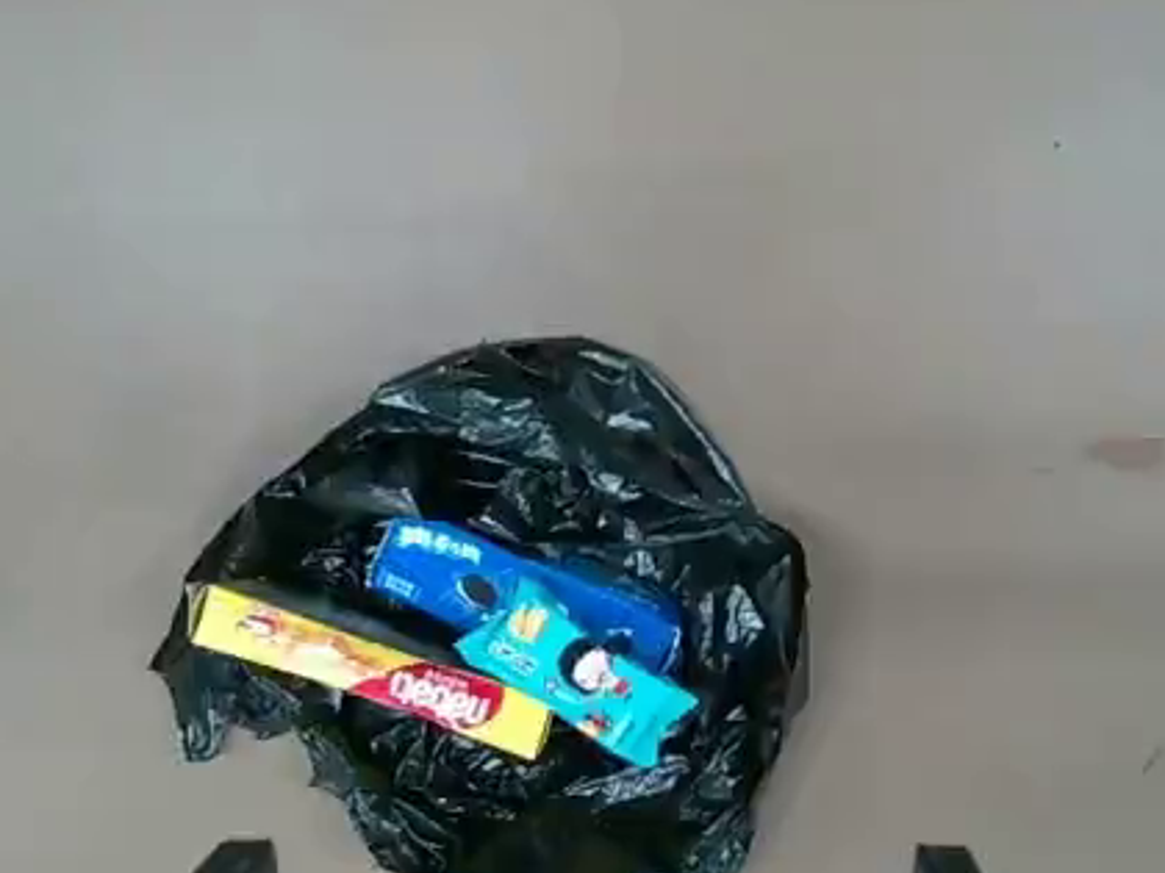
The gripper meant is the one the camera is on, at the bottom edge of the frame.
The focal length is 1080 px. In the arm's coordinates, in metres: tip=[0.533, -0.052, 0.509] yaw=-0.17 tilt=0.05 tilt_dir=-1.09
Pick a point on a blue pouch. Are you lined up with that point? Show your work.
Blue pouch: at (520, 600)
Going straight down, the gripper lands at: (631, 476)
Gap right in the picture ≈ -0.061 m
Gap up in the picture ≈ -0.068 m
Picture right, in the arm's axes = (cos(yaw), sin(yaw)) = (cos(-0.17), sin(-0.17)) = (0.986, -0.169)
Picture up, in the arm's axes = (-sin(yaw), cos(yaw)) = (0.169, 0.986)
Move = gap right × picture right + gap up × picture up = -0.061 × (0.986, -0.169) + (-0.068) × (0.169, 0.986) = (-0.072, -0.057) m
Target = tip + move = (0.533, -0.052) + (-0.072, -0.057) = (0.461, -0.109) m
Distance to move = √((-0.072)² + (-0.057)²) = 0.092 m
Lined up (within 0.02 m)? 0.092 ≥ 0.02, so no
